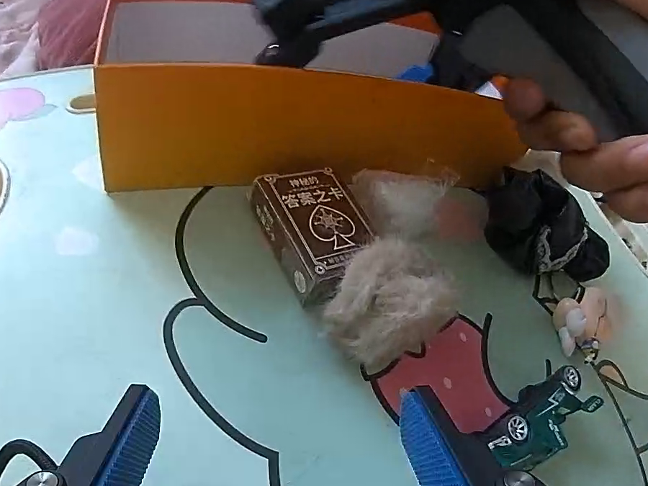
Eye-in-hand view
- To blur out the green toy car for privacy, which half of the image should I blur, right or left?
= right
- In the camera image, which way does the gripper travel when it goes straight from the green toy car over to the brown card pack: right or left?
= left
